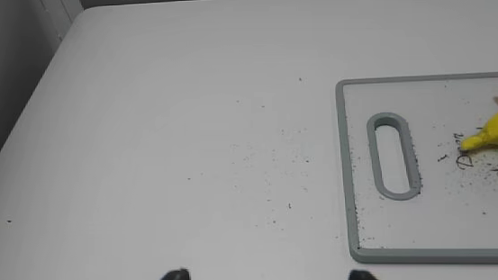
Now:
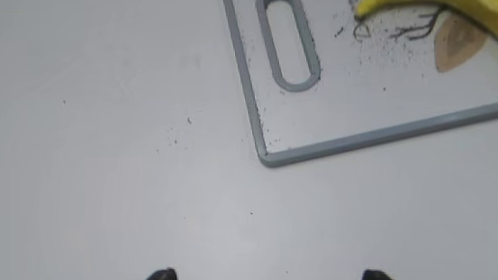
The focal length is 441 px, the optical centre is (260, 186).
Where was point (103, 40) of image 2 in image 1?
[230, 131]
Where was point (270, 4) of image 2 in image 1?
[379, 128]
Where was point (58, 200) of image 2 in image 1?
[159, 250]
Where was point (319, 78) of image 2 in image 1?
[419, 193]
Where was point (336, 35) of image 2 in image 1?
[439, 160]
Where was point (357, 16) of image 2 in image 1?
[461, 149]
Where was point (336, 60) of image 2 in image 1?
[437, 180]
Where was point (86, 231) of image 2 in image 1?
out of view
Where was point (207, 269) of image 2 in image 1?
out of view
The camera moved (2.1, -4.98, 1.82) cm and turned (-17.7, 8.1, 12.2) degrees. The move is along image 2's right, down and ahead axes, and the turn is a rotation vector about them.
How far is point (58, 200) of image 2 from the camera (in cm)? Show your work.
Match in image 1: (159, 250)
Lens distortion: small
With the camera's turn undone = (159, 250) rotated by (17.7, -8.1, -12.2) degrees = (93, 141)
Shift in y = 141 - 200 = -59 px
Pixels from centre = 141 - 186 = -45 px
Depth = (focal length · move down - pixels from centre · move ahead) / shift = (441 · (-4.98) - (-45) · 1.82) / (-59) = (-2196.18 - (-81.9)) / (-59) = -2114.28 / (-59) = 35.8 cm
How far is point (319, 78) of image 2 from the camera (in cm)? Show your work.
Match in image 1: (419, 193)
Lens distortion: small
With the camera's turn undone = (419, 193) rotated by (17.7, -8.1, -12.2) degrees = (341, 28)
Shift in y = 28 - 78 = -50 px
Pixels from centre = 28 - 186 = -158 px
Depth = (focal length · move down - pixels from centre · move ahead) / shift = (441 · (-4.98) - (-158) · 1.82) / (-50) = (-2196.18 - (-287.56)) / (-50) = -1908.62 / (-50) = 38.2 cm
